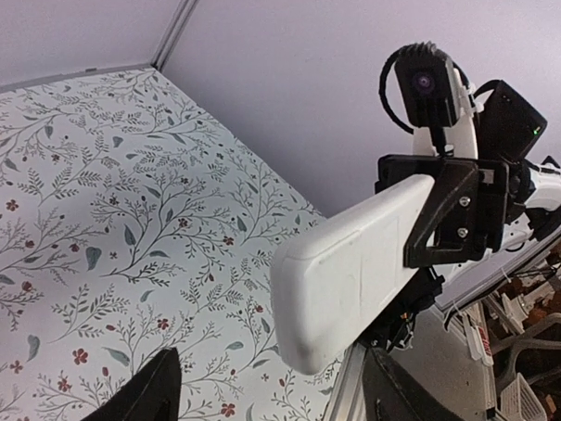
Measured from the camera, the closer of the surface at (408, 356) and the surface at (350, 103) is the surface at (408, 356).
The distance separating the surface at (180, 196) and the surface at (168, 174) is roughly 47 mm.
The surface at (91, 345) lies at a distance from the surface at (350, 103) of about 624 mm.
